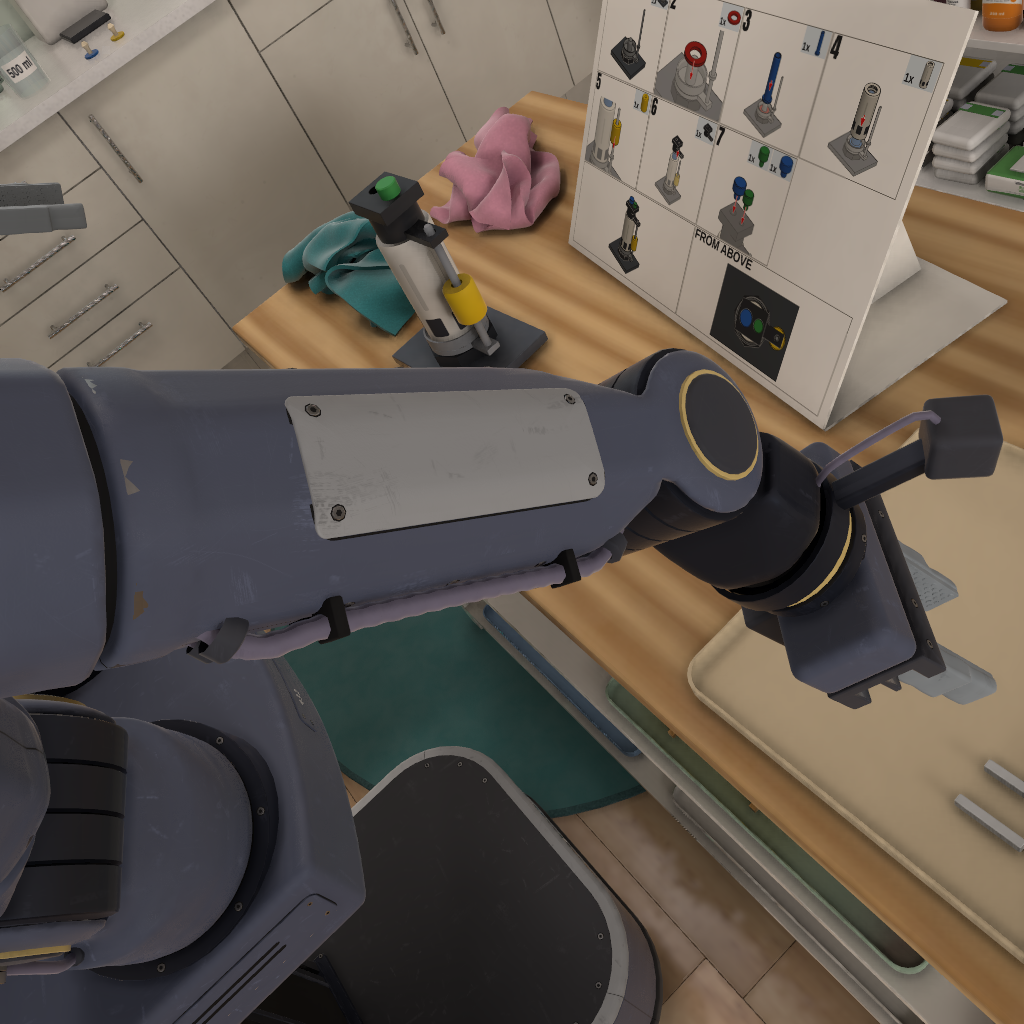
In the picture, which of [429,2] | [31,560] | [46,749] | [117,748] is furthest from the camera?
[429,2]

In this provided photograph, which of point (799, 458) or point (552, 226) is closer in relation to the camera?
point (799, 458)

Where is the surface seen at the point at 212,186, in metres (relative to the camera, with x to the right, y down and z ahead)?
(-0.739, -0.803, 2.157)

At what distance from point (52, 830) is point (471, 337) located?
62.1cm

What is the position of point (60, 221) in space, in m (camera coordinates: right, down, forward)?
(-0.394, -0.254, 0.764)

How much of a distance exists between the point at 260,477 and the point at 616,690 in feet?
2.926

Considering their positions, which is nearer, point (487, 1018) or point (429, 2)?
point (487, 1018)

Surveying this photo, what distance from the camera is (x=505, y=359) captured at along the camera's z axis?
0.903 metres

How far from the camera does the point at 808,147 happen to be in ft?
2.193

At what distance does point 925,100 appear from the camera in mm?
575

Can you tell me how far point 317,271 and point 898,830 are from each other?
91.6 centimetres

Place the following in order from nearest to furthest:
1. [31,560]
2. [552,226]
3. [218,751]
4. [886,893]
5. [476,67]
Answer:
[31,560]
[886,893]
[218,751]
[552,226]
[476,67]

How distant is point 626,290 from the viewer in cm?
92.1

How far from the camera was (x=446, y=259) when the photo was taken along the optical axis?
2.662 ft

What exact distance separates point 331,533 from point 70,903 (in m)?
0.298

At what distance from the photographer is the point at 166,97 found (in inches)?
78.99

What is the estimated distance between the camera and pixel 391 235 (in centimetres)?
81.3

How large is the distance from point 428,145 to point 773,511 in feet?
7.767

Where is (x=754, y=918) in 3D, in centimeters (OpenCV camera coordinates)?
(34.7, 58.2, 125.1)

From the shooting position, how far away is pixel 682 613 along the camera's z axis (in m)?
0.665

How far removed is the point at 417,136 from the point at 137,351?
37.51 inches

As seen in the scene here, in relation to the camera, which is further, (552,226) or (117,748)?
(552,226)

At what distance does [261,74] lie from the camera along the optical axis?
2102 millimetres
